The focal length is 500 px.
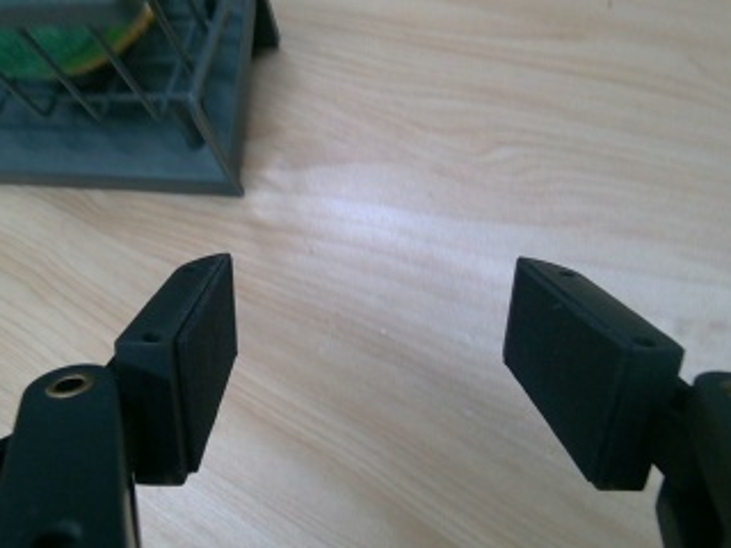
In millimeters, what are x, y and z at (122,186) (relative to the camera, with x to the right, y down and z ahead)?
(-117, -42, 230)

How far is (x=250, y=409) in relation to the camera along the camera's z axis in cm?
18.9

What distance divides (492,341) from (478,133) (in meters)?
0.095

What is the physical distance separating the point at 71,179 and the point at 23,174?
26mm

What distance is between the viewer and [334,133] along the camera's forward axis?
23.3cm

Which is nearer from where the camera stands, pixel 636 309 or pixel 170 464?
pixel 170 464

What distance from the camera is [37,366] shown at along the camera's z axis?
205 millimetres

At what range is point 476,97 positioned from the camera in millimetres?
232

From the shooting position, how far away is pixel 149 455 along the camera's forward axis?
2.66 inches

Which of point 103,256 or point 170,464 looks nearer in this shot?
point 170,464

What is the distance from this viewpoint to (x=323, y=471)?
0.179 meters

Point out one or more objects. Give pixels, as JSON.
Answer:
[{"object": "dark wire basket", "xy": [78, 126]}]

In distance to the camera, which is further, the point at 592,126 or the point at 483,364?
the point at 592,126

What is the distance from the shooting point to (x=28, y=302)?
0.217 m

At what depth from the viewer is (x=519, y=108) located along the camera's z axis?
0.228 metres

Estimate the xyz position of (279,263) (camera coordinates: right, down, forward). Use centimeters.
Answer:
(-3.7, -0.4, 21.1)

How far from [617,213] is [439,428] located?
0.111 m

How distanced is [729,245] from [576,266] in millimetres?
56
